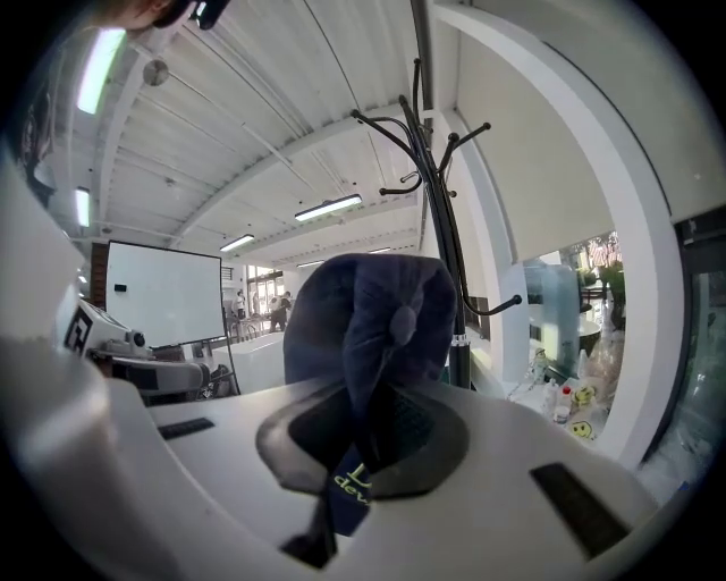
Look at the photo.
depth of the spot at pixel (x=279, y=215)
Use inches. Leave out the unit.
121.0
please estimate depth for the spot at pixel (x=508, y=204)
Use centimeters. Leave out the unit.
79.7
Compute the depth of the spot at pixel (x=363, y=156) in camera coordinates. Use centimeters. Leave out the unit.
192.7
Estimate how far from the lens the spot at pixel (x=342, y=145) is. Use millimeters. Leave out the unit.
1712
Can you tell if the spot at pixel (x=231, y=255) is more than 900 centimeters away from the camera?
no
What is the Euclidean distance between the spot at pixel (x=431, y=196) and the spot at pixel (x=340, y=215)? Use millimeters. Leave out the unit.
3013
